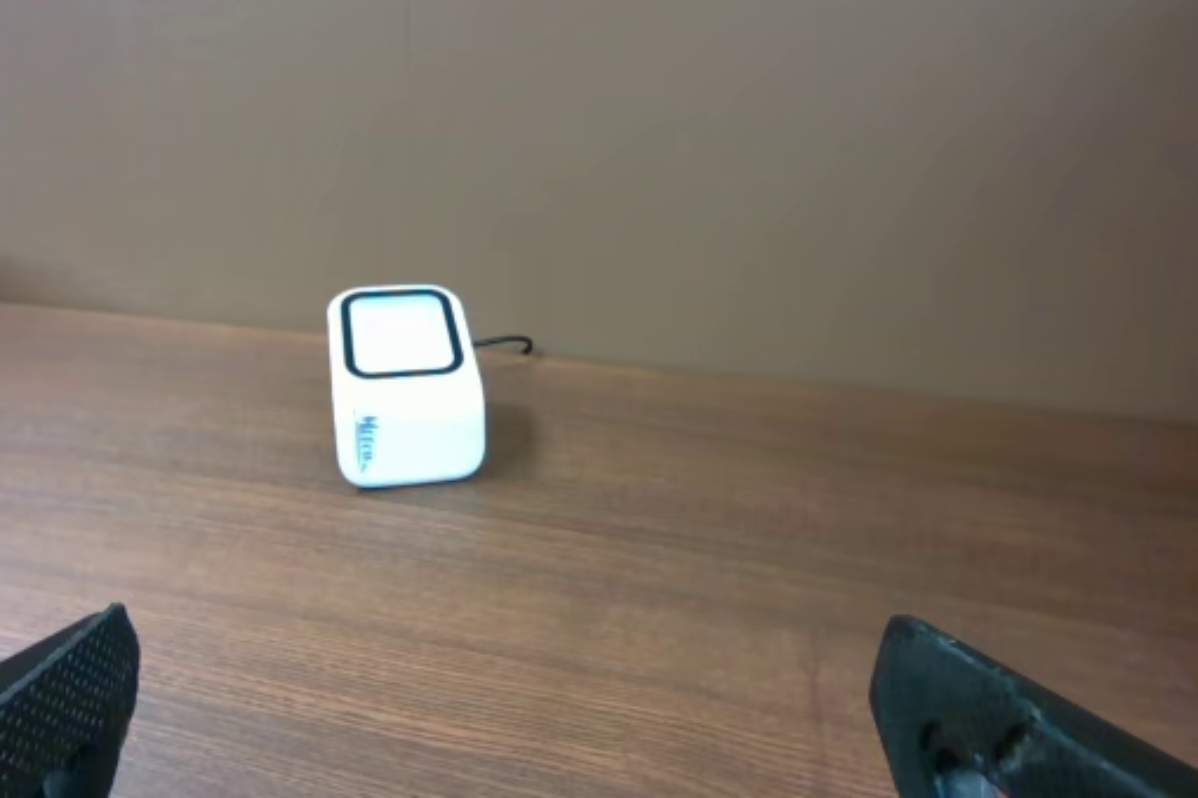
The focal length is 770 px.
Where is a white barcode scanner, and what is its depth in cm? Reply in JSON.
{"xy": [406, 377], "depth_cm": 46.5}
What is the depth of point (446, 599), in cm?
38.1
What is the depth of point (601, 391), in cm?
59.5
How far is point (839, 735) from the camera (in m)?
0.310
